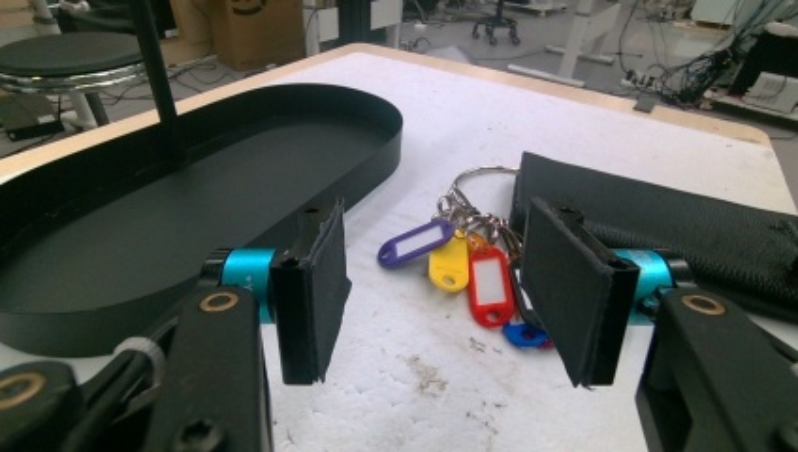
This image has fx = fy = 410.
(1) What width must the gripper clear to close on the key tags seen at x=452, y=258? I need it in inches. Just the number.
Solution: 0.8
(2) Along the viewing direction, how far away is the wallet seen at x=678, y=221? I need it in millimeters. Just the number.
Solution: 244
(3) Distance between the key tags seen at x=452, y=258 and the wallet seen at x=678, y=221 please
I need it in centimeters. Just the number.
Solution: 14.3
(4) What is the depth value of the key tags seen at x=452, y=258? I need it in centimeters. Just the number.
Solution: 22.2
